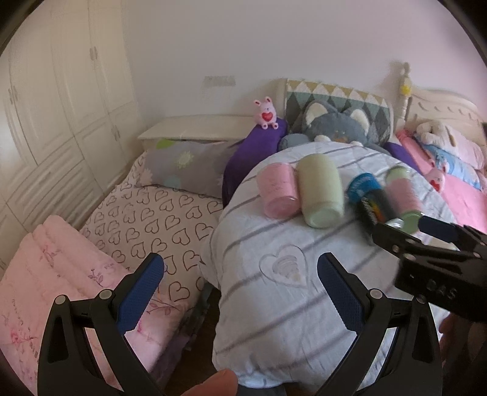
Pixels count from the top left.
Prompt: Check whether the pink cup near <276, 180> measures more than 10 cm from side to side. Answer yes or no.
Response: no

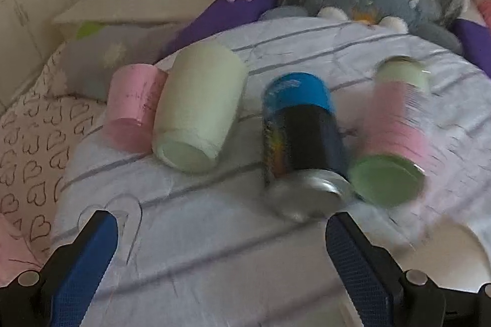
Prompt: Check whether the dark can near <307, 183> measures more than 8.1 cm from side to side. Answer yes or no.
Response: no

